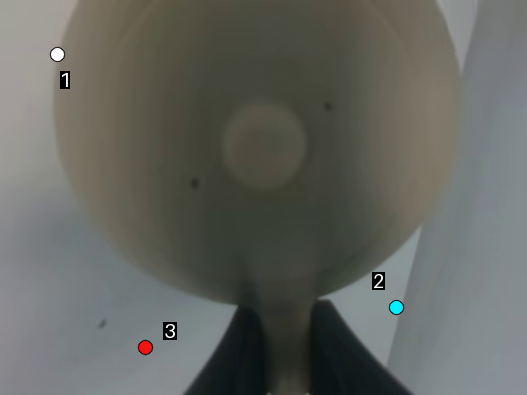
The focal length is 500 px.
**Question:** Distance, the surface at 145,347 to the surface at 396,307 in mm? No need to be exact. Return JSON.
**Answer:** {"answer_mm": 208}

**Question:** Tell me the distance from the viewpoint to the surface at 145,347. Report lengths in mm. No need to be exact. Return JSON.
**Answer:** {"answer_mm": 237}

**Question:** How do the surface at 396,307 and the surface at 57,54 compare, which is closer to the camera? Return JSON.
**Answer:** {"answer": "surface at 57,54"}

